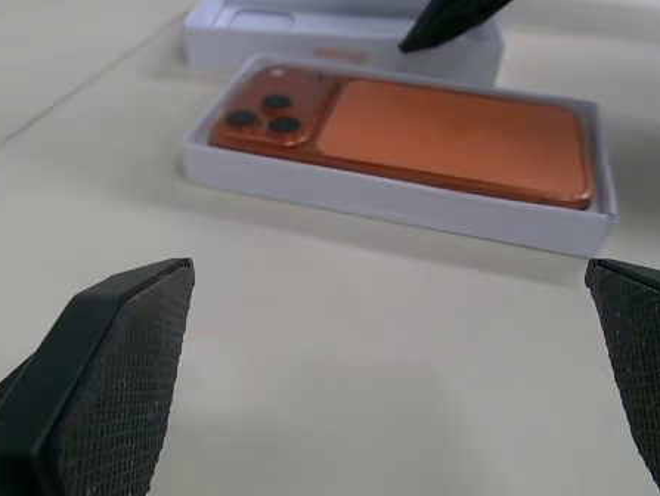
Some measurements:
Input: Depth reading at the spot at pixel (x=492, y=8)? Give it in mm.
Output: 288 mm.
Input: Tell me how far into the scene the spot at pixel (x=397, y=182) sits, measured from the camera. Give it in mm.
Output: 222 mm.
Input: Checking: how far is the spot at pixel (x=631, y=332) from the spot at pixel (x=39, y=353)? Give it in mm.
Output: 82 mm.
